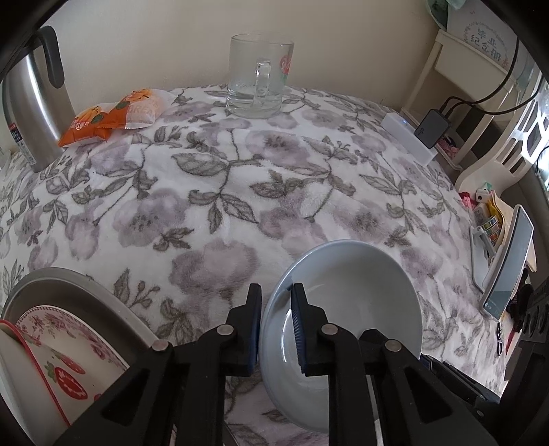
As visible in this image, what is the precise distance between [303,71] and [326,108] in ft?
0.408

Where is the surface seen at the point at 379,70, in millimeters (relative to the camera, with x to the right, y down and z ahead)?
(246, -386, 330)

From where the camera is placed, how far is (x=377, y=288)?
0.137 meters

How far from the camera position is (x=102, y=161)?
0.599ft

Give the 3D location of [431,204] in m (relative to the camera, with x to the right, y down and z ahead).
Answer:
(0.229, -0.046, 0.241)

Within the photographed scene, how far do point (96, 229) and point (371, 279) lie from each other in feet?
0.810

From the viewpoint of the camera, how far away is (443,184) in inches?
10.89

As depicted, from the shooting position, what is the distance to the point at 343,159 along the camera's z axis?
0.787 ft

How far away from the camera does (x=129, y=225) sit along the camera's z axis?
0.530 feet

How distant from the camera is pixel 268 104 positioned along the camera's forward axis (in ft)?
0.789

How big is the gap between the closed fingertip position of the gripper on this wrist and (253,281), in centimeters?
3.1

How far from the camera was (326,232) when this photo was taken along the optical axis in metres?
0.187

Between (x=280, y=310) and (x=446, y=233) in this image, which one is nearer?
(x=280, y=310)

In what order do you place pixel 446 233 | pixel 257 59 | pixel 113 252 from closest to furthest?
pixel 113 252 → pixel 257 59 → pixel 446 233

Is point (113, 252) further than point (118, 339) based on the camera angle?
Yes

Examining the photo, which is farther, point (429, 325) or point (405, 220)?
point (405, 220)

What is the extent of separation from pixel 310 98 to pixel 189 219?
0.307 m

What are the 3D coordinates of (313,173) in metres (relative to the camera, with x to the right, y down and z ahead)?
(0.043, -0.068, 0.219)

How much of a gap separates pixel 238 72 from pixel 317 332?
0.282 m

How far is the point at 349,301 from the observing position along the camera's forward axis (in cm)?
13.9

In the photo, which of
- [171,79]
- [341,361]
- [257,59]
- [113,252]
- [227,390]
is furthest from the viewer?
[171,79]

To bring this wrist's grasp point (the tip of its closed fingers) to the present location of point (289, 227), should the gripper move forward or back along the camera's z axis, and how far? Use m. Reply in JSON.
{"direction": "forward", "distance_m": 0.053}

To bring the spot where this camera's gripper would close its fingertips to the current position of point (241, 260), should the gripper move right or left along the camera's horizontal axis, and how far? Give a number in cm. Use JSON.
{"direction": "left", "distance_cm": 2.5}

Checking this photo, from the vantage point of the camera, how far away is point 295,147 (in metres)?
0.234

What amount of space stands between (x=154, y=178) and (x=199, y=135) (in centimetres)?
7.7

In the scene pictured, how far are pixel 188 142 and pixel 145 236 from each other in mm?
124

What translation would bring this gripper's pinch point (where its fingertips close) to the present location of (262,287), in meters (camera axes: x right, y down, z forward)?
(-0.008, 0.004, 0.026)
